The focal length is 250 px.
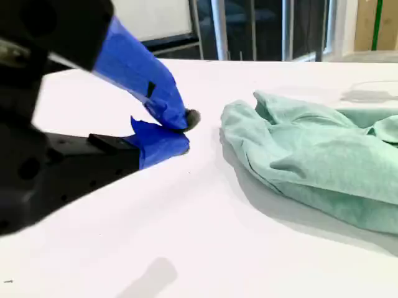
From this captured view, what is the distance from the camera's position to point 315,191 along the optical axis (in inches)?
5.39
